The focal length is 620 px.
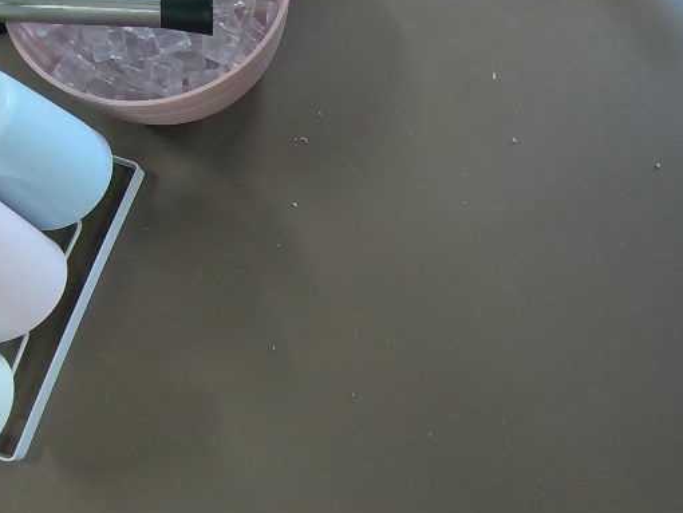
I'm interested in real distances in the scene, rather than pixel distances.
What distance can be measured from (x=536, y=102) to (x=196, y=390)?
34.6 centimetres

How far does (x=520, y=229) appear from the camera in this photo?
47.3 centimetres

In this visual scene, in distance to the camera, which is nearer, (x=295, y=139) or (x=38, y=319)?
(x=38, y=319)

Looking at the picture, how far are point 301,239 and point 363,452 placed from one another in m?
0.161

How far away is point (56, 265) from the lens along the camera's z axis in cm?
37.9

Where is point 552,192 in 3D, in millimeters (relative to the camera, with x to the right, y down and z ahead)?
(164, -50, 480)

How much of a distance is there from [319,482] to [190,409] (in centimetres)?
10.4

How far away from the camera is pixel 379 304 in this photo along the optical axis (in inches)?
18.15

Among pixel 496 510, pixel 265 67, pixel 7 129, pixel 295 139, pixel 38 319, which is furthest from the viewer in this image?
pixel 295 139

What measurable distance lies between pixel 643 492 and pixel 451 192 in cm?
25.0

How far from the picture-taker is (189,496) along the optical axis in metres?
0.430

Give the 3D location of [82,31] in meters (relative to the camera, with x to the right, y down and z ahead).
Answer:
(-0.190, -0.165, 0.457)

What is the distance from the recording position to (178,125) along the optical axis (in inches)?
19.73

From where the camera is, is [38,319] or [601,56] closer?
[38,319]

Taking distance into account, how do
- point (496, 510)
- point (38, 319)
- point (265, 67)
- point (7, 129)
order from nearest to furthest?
point (7, 129) → point (38, 319) → point (496, 510) → point (265, 67)

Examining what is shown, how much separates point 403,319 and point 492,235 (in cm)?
9.4

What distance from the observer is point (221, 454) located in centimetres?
43.7

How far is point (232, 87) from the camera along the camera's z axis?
0.443 metres

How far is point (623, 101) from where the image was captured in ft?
1.636

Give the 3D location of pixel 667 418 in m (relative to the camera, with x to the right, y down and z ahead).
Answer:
(0.229, 0.114, 0.436)

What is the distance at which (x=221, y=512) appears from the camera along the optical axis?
0.427 meters

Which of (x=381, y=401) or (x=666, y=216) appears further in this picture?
(x=666, y=216)

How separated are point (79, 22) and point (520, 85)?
33.3 cm
